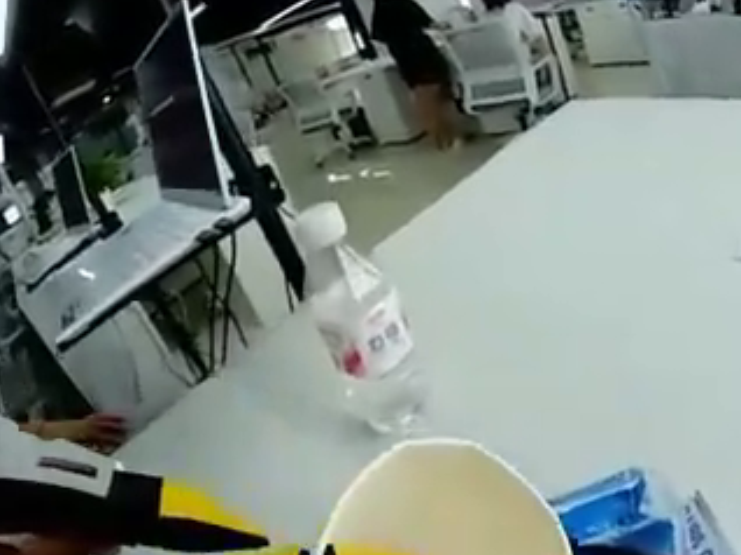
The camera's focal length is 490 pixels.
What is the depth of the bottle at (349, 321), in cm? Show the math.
Real size ≈ 5.5 cm
Endpoints: (322, 333), (399, 302)
Apparent size = √((399 - 322)² + (333 - 302)²) = 83 px
Distance = focal length · real size / apparent size = 490 · 5.5 / 83 = 32.5 cm
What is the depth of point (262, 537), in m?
0.19
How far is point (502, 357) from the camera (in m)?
0.38
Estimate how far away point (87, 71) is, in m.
4.35
